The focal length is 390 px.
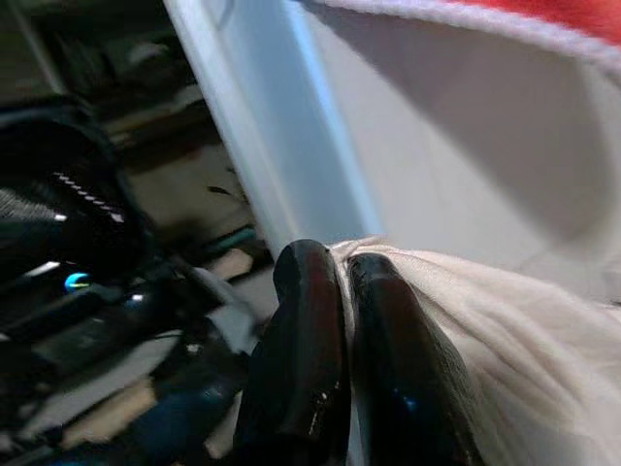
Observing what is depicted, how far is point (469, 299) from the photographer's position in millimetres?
92

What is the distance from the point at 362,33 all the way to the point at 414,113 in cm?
6.8

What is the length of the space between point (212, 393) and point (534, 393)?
414 mm

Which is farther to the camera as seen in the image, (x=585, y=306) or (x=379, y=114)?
(x=379, y=114)

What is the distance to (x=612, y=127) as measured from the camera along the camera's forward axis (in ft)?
1.200

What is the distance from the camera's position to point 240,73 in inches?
14.01

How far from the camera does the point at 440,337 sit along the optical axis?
0.066m

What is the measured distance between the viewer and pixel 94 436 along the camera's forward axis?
1.300 ft

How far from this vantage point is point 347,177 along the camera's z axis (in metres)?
0.279

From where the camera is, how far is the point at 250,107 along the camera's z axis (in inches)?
14.48

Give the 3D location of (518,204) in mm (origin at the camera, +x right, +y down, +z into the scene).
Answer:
(178, -22, 332)

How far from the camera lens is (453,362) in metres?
0.062

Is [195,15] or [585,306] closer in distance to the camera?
[585,306]

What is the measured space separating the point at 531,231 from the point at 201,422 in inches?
15.34

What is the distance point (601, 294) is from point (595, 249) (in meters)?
0.045

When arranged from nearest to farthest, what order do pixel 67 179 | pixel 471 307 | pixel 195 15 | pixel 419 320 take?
pixel 419 320
pixel 471 307
pixel 195 15
pixel 67 179

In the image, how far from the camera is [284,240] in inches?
16.04

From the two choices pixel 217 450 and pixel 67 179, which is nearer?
pixel 217 450

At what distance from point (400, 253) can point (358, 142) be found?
0.183m

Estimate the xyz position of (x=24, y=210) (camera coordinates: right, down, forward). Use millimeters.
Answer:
(-458, -31, 623)

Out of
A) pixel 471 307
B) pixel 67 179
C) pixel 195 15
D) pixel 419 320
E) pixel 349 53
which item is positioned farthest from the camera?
pixel 67 179

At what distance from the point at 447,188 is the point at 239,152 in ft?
0.677

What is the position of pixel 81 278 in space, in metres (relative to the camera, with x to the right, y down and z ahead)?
(-0.399, 0.085, 0.679)
